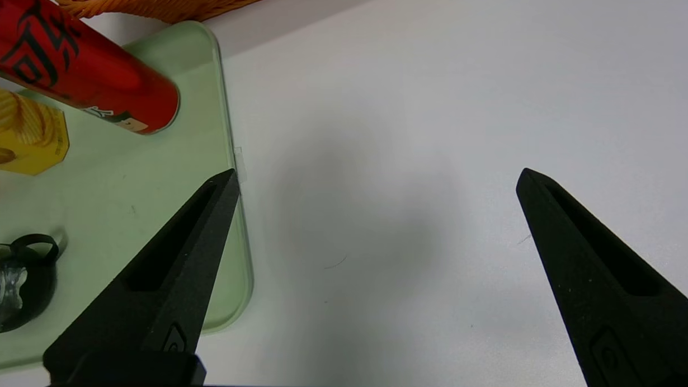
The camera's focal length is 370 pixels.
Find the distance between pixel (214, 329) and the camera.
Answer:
0.274 meters.
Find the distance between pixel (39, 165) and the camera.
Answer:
0.341 meters.
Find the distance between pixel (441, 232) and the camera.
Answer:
0.249 meters.
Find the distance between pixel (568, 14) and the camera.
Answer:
0.258 meters.
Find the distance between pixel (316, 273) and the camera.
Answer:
0.266 meters.
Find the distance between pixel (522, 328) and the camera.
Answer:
0.224 meters.
